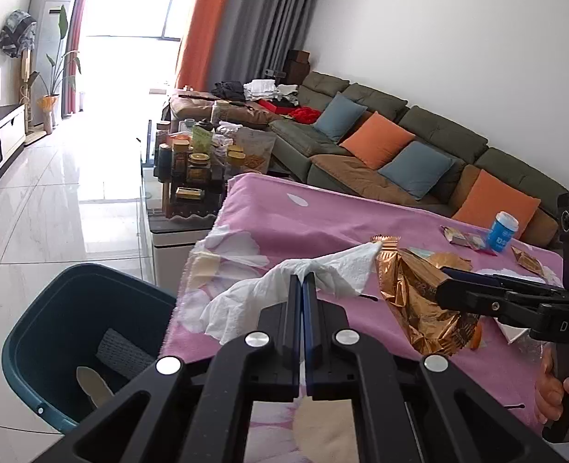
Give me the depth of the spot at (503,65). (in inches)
around 48.8 in
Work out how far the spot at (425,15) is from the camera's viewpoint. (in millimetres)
around 1675 mm
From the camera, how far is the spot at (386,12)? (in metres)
around 2.017 m
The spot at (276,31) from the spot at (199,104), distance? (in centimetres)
around 181.2 cm
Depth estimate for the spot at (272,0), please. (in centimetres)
around 269.1 cm
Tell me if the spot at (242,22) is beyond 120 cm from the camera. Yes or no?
yes
